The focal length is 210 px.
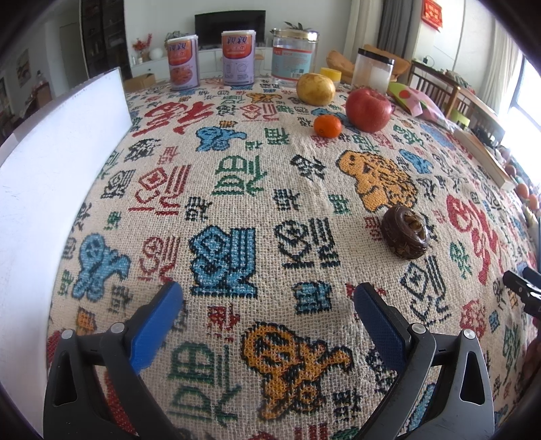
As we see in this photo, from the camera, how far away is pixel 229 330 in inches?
4.02

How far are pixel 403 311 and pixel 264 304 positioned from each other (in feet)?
0.302

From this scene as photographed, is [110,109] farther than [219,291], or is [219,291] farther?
[110,109]

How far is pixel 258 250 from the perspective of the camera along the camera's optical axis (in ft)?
0.437

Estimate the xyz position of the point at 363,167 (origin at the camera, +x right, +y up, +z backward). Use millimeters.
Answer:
(98, 58, -194)

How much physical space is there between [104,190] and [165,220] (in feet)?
0.313

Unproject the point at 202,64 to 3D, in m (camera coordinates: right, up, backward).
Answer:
(-0.813, 1.971, -1.926)

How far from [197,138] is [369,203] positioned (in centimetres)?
19.1

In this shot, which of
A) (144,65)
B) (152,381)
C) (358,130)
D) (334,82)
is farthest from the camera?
(144,65)

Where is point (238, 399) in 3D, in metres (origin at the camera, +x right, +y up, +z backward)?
(-0.015, -0.090, -0.078)

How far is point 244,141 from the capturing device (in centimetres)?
21.0

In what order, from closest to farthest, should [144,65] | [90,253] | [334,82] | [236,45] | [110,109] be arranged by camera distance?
1. [90,253]
2. [110,109]
3. [236,45]
4. [334,82]
5. [144,65]

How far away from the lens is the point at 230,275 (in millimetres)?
122

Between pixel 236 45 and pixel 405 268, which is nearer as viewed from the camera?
pixel 405 268

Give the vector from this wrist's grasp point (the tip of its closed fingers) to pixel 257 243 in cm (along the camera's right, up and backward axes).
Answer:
(-0.7, 2.2, -0.6)

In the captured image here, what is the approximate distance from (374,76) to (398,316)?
470 mm

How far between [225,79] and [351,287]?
1.364 feet

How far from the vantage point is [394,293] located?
0.116 m

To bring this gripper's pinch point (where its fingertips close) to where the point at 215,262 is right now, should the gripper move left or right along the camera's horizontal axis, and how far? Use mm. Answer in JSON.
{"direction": "left", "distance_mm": 32}

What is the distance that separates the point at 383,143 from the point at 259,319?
26.4 centimetres

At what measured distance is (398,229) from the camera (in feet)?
0.414

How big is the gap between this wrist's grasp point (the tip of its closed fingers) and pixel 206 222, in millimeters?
58

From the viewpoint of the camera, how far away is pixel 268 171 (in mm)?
182

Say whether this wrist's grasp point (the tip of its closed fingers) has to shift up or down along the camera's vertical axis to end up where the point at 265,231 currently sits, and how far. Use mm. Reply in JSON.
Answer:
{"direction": "up", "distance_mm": 30}

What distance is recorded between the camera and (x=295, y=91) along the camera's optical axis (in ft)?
1.116

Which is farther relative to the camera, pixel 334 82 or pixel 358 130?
pixel 334 82

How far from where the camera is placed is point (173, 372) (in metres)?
0.083
